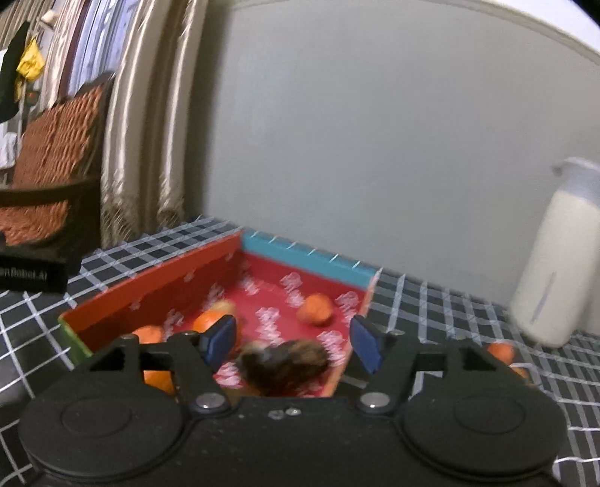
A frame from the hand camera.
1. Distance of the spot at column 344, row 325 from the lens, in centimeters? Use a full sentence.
The range from the camera to the spot at column 344, row 325 is 28.1 centimeters.
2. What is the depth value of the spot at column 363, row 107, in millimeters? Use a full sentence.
The camera is separated from the spot at column 363, row 107 by 425 millimeters.
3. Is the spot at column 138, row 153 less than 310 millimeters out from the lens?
No.
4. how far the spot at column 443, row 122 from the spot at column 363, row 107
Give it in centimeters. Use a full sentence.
The actual distance between the spot at column 443, row 122 and the spot at column 363, row 107 is close to 14.0 centimeters.
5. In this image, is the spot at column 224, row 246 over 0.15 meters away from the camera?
Yes.
